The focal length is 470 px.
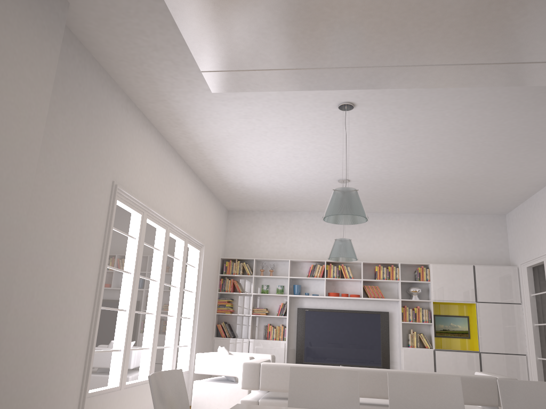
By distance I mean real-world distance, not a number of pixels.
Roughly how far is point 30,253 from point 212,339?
18.2ft

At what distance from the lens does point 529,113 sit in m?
4.98

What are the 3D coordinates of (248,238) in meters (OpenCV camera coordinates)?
(-0.50, 0.88, 9.46)

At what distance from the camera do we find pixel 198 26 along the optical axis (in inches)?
140

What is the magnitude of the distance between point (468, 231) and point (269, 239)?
3.80 metres

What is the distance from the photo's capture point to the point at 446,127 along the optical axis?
5401 mm

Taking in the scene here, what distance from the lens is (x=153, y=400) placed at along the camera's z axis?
7.06 ft

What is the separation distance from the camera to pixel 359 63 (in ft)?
12.8

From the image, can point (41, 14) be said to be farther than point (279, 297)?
No

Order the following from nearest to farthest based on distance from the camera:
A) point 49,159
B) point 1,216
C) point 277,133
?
point 1,216
point 49,159
point 277,133

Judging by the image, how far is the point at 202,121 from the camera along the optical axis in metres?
5.59

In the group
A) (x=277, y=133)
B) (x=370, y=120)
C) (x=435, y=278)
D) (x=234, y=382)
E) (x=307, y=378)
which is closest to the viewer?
(x=307, y=378)

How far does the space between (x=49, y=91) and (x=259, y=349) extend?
6.31m

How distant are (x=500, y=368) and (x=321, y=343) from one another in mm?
3003

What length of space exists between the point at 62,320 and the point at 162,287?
2234 mm

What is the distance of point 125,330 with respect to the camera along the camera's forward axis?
5087 millimetres

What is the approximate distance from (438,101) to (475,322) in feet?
16.3

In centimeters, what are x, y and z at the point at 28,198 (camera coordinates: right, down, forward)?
(-164, 3, 318)

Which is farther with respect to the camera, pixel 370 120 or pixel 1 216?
pixel 370 120

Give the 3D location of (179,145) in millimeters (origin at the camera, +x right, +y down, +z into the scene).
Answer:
(-1247, -664, 6336)

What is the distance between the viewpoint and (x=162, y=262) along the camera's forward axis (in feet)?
20.1

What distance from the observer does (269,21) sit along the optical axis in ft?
11.3
